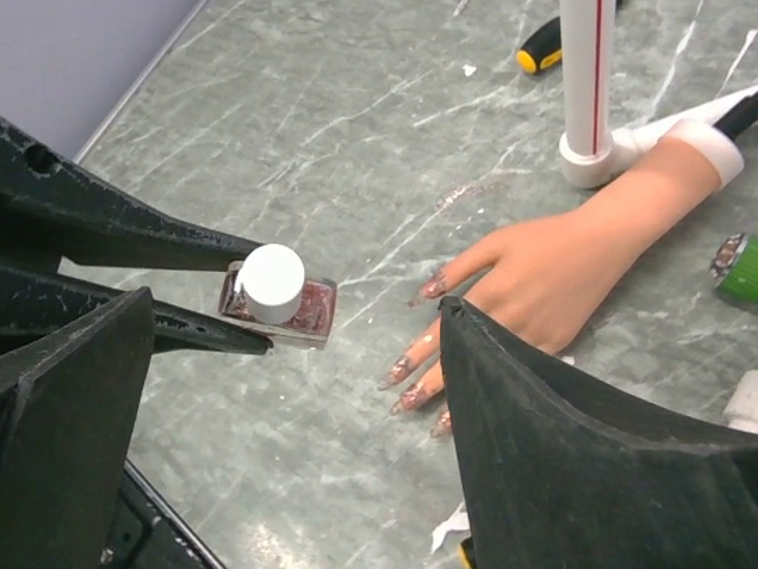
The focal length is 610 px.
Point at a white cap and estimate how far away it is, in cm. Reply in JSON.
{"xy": [269, 280], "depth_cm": 14.8}
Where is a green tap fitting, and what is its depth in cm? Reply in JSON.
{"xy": [757, 275], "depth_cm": 35.3}
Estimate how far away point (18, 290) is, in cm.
14.8
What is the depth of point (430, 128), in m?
0.52
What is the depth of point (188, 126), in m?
0.63
